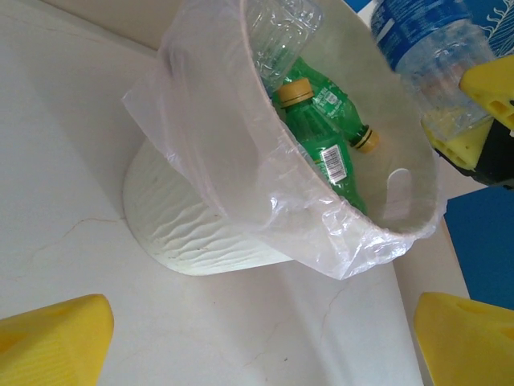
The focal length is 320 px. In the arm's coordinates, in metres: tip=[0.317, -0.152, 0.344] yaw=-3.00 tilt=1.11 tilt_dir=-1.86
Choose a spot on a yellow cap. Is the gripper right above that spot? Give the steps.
Yellow cap: at (293, 92)
Spot straight below the gripper: (57, 349)
Error right in the image ≈ 0.089 m
Error up in the image ≈ 0.196 m
Image right, in the arm's axes = (cos(yaw), sin(yaw)) = (cos(-3.00), sin(-3.00)) = (-0.990, -0.141)
Image up, in the arm's axes = (-sin(yaw), cos(yaw)) = (0.141, -0.990)
Move = error right * image right + error up * image up = 0.089 * (-0.990, -0.141) + 0.196 * (0.141, -0.990) = (-0.060, -0.207) m
Goal = tip + move = (0.317, -0.152) + (-0.060, -0.207) = (0.257, -0.359) m
Length of the move = sqrt((-0.060)^2 + (-0.207)^2) = 0.216 m
Lined up (within 0.02 m)? 0.216 >= 0.02, so no
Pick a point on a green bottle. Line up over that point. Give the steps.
Green bottle: at (331, 100)
Spot straight below the gripper: (57, 349)
Error right in the image ≈ 0.164 m
Error up in the image ≈ 0.243 m
Image right, in the arm's axes = (cos(yaw), sin(yaw)) = (cos(-3.00), sin(-3.00)) = (-0.990, -0.141)
Image up, in the arm's axes = (-sin(yaw), cos(yaw)) = (0.141, -0.990)
Move = error right * image right + error up * image up = 0.164 * (-0.990, -0.141) + 0.243 * (0.141, -0.990) = (-0.128, -0.264) m
Goal = tip + move = (0.317, -0.152) + (-0.128, -0.264) = (0.189, -0.416) m
Length of the move = sqrt((-0.128)^2 + (-0.264)^2) = 0.293 m
Already lined up (within 0.02 m)? 0.293 >= 0.02, so no
